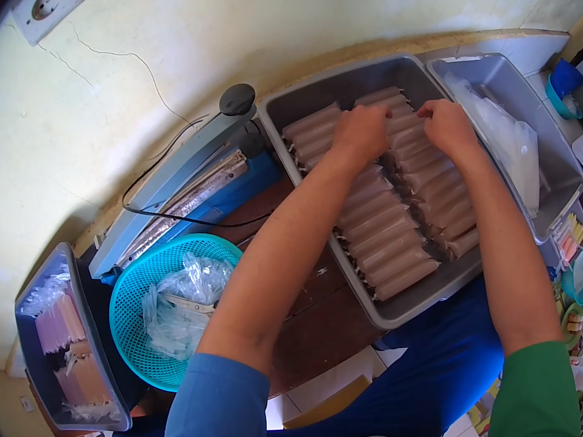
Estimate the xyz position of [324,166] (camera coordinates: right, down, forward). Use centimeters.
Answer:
(3.9, -6.3, 30.5)

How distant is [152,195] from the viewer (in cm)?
32.2

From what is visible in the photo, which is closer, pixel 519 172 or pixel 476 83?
pixel 519 172

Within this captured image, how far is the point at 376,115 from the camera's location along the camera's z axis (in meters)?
0.323

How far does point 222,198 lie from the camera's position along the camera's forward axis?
1.378 feet

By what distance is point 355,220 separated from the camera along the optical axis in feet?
1.225

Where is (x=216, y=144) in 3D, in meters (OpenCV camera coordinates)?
(-0.101, -0.096, 0.321)

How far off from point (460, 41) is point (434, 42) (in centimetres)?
10.6

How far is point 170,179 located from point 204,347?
8.54 inches

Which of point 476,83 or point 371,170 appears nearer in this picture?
point 371,170

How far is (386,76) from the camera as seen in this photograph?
1.350ft

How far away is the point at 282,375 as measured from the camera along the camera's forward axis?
403 millimetres

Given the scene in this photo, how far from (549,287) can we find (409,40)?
593 mm

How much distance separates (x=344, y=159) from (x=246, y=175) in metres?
0.176

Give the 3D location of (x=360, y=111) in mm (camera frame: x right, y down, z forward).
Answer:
(92, -152, 333)

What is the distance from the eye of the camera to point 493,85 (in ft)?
1.441

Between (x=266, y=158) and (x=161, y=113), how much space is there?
0.674 ft

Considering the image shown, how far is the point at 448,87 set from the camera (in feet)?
1.110

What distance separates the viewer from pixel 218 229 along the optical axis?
46.2cm

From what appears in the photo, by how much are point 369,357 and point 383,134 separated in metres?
0.606
